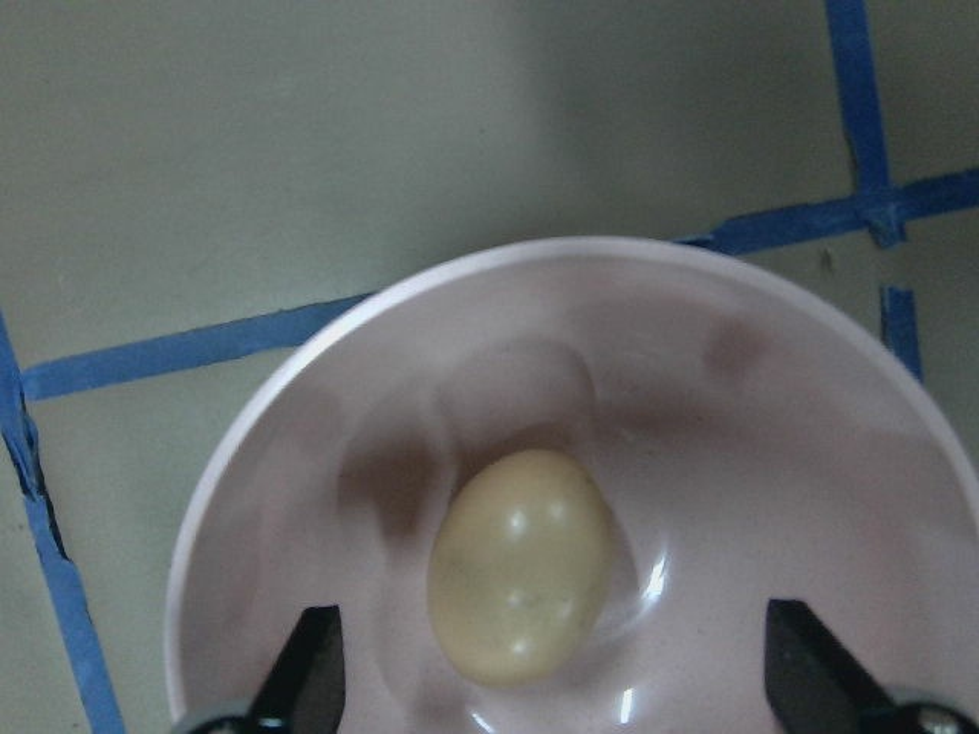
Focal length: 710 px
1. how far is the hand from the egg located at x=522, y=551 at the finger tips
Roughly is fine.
17 millimetres
